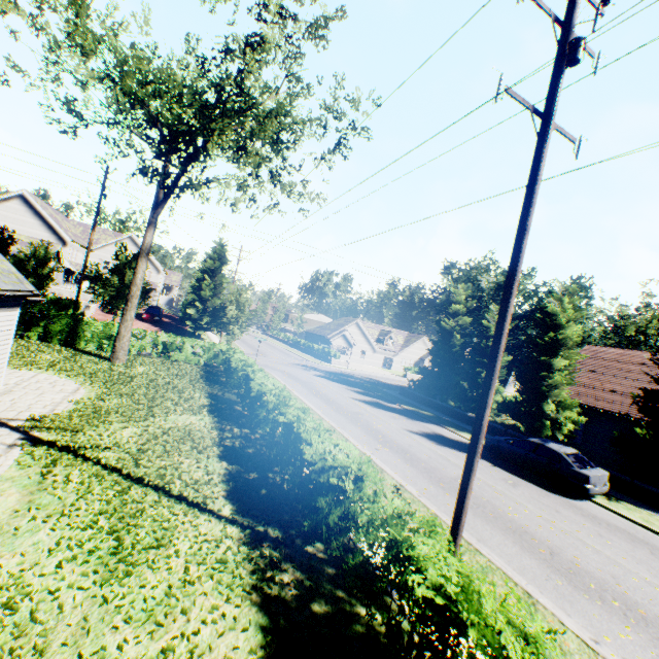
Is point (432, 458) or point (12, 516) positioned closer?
point (12, 516)

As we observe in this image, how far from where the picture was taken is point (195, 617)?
4656mm

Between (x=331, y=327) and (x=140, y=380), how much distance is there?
4412 cm

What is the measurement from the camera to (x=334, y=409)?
1927 centimetres

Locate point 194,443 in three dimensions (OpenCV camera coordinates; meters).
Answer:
(-4.22, 3.55, 10.27)

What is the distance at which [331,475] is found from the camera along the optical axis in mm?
6875

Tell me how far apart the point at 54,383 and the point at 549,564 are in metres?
17.2

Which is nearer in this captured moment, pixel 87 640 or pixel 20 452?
pixel 87 640

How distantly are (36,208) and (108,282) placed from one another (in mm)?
29552

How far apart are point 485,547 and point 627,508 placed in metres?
9.65

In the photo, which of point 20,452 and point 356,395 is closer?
point 20,452

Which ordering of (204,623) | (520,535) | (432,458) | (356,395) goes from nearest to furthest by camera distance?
(204,623) < (520,535) < (432,458) < (356,395)

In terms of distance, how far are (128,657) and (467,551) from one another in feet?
22.4

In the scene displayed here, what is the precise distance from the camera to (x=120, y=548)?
5.58 m

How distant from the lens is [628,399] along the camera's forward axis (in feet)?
64.2

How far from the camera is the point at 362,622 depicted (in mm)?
5195

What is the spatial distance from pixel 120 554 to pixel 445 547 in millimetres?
5162

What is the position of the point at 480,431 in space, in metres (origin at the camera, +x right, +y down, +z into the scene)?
(2.62, 1.78, 5.72)

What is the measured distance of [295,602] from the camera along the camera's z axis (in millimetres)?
5273

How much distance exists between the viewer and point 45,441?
27.6 ft

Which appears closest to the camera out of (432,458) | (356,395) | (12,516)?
(12,516)

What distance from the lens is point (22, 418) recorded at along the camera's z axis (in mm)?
9391

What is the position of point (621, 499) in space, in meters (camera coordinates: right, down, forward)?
(12.47, 7.28, 14.08)
